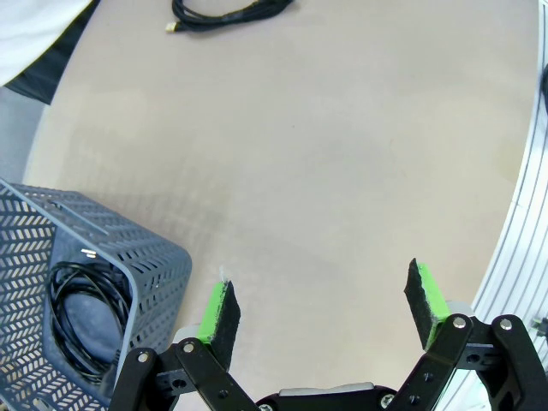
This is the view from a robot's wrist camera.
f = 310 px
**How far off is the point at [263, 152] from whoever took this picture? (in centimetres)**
approximately 30.8 cm

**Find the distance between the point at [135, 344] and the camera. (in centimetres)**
approximately 21.2 cm

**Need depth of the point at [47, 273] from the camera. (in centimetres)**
approximately 34.3 cm

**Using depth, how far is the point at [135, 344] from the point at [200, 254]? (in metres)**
approximately 0.126 m

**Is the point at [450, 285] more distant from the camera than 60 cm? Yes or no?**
no

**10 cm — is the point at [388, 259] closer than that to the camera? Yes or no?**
no

